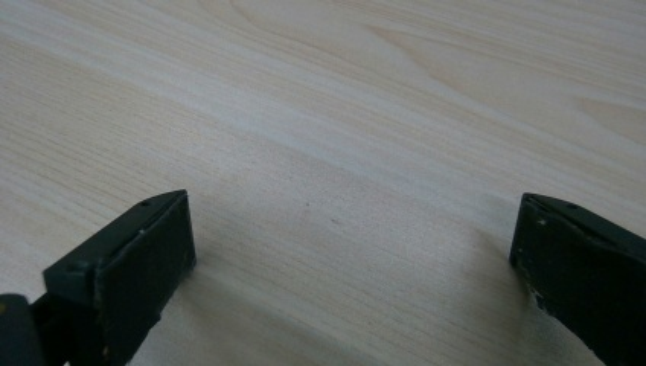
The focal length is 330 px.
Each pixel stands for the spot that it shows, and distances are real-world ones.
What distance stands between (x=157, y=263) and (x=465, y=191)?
0.326ft

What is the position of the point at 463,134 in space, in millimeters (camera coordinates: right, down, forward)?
(55, -19, 129)

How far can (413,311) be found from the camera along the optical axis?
3.92 inches

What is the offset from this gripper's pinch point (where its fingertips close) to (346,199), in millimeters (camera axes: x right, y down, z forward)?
(0, -1, 3)

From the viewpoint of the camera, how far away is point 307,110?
0.131 meters

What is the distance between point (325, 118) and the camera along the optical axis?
0.129 meters

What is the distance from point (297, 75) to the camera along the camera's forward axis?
137mm

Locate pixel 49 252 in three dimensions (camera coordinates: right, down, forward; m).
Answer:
(-0.082, 0.021, 0.099)

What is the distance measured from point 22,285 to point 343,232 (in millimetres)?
95

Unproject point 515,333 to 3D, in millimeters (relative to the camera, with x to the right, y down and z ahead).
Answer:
(57, 45, 98)

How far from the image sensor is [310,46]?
14.4 cm

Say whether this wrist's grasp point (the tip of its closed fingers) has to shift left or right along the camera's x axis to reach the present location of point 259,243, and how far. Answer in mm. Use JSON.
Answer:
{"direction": "left", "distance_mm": 29}

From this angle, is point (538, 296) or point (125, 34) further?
point (125, 34)

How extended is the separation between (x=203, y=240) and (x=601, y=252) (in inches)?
4.02

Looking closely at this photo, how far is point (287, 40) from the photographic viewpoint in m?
0.144

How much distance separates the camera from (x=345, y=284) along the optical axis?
0.102m

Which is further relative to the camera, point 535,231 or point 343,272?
point 343,272

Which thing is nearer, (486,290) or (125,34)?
(486,290)

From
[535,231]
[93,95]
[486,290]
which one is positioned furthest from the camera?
[93,95]

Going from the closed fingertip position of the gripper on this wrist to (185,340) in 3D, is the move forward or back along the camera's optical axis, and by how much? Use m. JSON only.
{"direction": "back", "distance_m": 0.020}

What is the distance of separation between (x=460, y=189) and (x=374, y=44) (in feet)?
0.248

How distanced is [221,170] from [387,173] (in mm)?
59

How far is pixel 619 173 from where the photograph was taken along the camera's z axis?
123mm

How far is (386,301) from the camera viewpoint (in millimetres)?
101

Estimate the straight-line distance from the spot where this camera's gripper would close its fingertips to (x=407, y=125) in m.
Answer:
0.042

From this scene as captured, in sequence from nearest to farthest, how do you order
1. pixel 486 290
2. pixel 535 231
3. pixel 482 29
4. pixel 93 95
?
pixel 535 231
pixel 486 290
pixel 93 95
pixel 482 29
